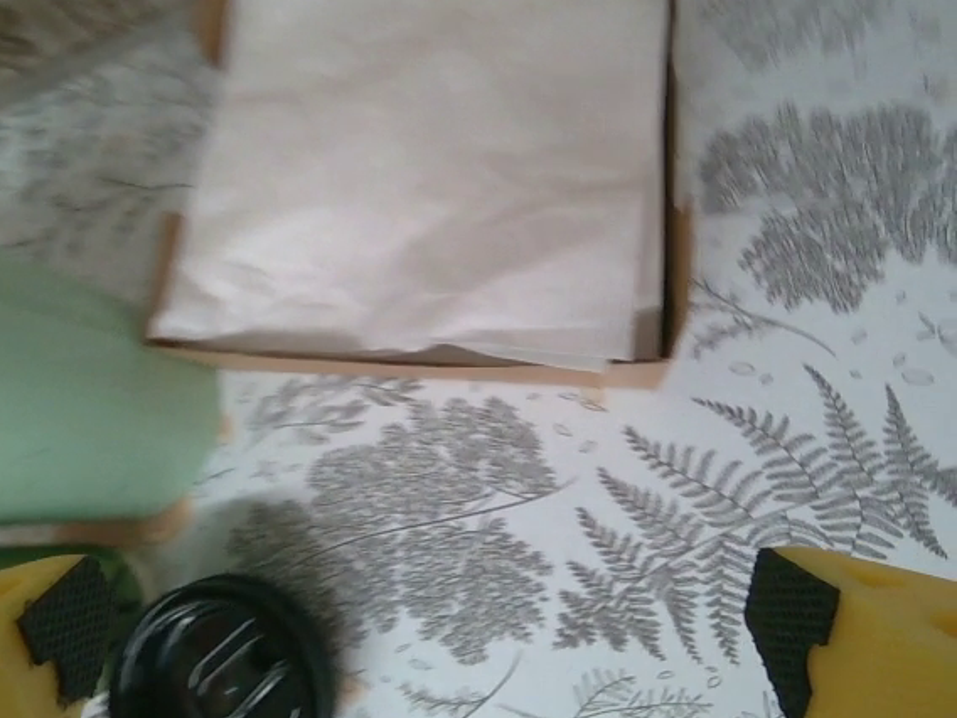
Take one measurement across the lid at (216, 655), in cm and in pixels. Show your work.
Real size ≈ 8.5 cm
Opposite edges: (118, 655), (327, 655)
Apparent size = 327 - 118 = 209 px
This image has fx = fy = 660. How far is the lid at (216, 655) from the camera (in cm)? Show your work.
Distance from the camera = focal length × real size / apparent size = 660 × 8.5 / 209 = 26.8 cm
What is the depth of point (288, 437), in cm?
30.6
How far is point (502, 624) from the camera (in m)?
0.26
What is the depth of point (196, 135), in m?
0.36
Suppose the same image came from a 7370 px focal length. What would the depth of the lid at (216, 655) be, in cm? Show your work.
Distance from the camera = focal length × real size / apparent size = 7370 × 8.5 / 209 = 299.7 cm
